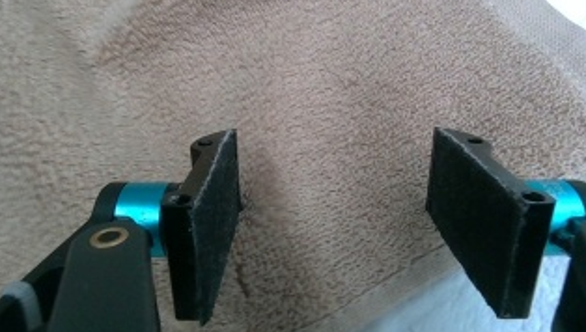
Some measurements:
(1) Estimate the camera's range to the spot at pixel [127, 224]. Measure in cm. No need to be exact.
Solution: 7 cm
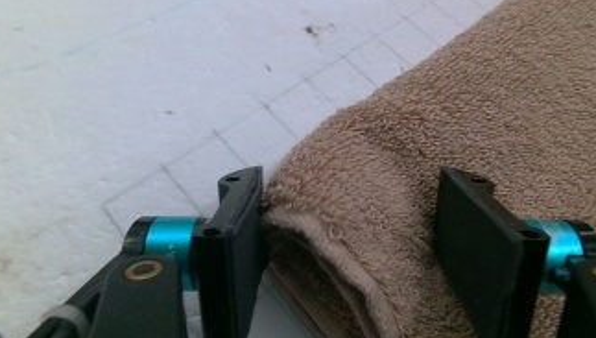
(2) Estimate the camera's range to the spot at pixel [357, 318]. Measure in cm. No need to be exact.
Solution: 8 cm
